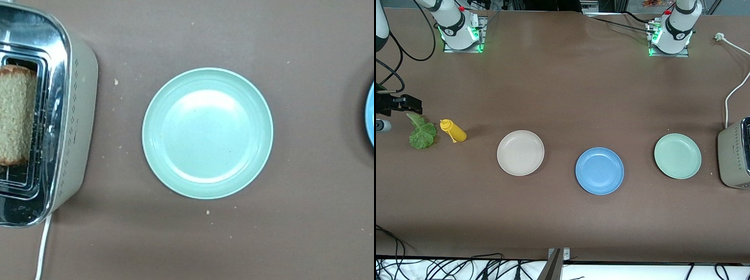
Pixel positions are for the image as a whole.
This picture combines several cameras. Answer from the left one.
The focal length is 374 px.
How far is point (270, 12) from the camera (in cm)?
55.0
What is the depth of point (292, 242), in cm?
62.4
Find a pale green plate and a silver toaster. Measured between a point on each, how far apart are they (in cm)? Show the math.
Pale green plate: at (208, 133), depth ≈ 58.4 cm
Silver toaster: at (71, 104), depth ≈ 43.4 cm
Offset in the image plane ≈ 18.0 cm
Depth offset = 58.4 - 43.4 = 15.0 cm
Total distance = sqrt(offset in the image plane^2 + depth offset^2) = sqrt(18.0^2 + 15.0^2) = 23.4 cm
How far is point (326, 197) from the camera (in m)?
0.605
